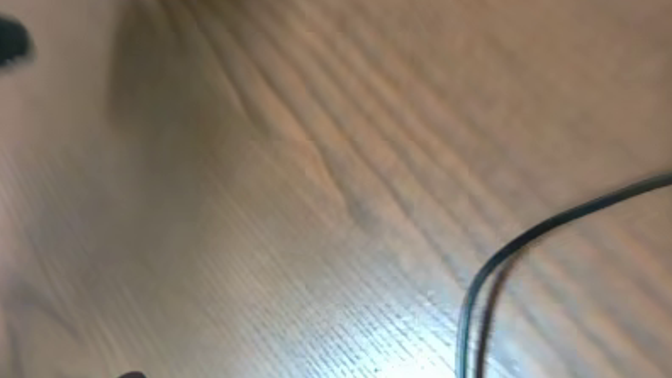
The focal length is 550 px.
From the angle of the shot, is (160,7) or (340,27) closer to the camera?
(340,27)

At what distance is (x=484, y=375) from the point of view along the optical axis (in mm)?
223

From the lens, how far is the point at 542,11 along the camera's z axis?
0.767ft

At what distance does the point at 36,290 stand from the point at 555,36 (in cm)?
36.3

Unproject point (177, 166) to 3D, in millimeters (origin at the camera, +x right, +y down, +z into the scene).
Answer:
(-91, -12, 339)

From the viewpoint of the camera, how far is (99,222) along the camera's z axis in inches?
14.56

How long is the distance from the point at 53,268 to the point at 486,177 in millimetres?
299

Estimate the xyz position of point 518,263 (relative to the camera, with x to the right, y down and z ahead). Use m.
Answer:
(0.077, 0.031, 0.223)

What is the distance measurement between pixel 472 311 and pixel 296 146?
0.414 feet

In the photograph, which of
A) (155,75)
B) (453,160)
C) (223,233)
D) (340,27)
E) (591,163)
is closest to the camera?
(591,163)

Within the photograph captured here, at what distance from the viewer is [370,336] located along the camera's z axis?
0.837 feet

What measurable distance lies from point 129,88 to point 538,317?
288mm

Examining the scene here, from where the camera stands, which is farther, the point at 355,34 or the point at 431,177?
the point at 355,34

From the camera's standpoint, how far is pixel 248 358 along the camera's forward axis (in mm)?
291

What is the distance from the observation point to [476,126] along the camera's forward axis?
0.243 metres

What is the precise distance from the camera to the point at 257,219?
302mm

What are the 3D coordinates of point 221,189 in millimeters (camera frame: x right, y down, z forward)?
(-62, 1, 319)

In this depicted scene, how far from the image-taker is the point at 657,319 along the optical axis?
19.1 centimetres

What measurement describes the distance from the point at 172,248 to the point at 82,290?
3.21 inches

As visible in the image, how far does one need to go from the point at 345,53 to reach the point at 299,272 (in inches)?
4.47

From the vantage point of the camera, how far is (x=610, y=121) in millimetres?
211

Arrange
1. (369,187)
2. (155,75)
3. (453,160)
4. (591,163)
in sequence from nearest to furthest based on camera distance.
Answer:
(591,163), (453,160), (369,187), (155,75)

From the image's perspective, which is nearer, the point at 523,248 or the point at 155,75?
the point at 523,248
